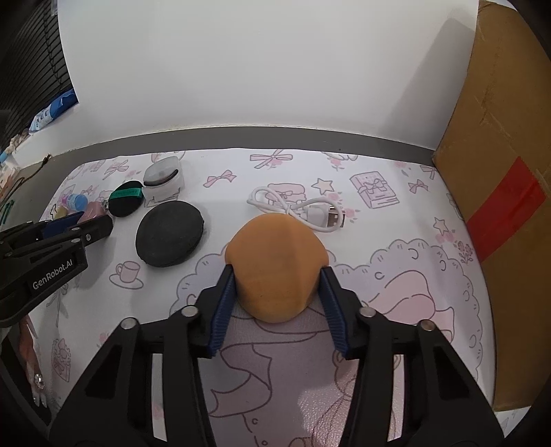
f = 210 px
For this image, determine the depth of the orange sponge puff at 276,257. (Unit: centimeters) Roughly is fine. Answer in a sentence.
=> The camera is separated from the orange sponge puff at 276,257 by 11 centimeters.
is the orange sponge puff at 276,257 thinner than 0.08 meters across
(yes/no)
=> yes
